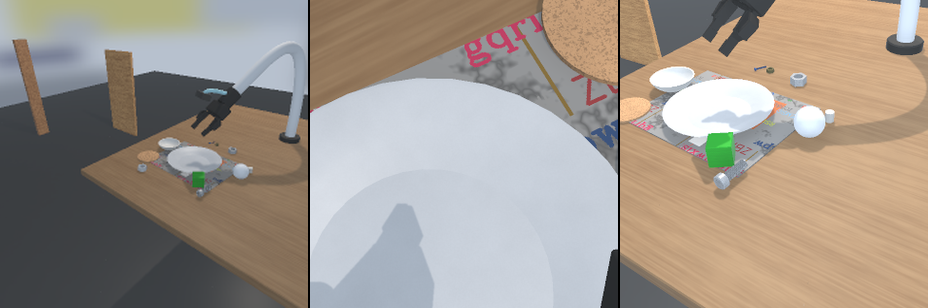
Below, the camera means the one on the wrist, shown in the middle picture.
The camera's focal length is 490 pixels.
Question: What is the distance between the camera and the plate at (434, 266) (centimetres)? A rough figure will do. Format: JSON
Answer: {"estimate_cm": 25}

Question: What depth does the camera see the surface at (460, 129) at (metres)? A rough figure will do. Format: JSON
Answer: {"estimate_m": 0.27}

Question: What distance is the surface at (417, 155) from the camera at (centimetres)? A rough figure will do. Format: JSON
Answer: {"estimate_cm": 27}

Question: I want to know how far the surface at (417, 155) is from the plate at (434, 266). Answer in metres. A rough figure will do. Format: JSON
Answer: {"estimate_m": 0.06}

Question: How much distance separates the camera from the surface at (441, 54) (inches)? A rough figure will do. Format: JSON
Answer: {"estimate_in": 12}

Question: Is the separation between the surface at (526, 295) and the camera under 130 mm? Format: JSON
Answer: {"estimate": false}

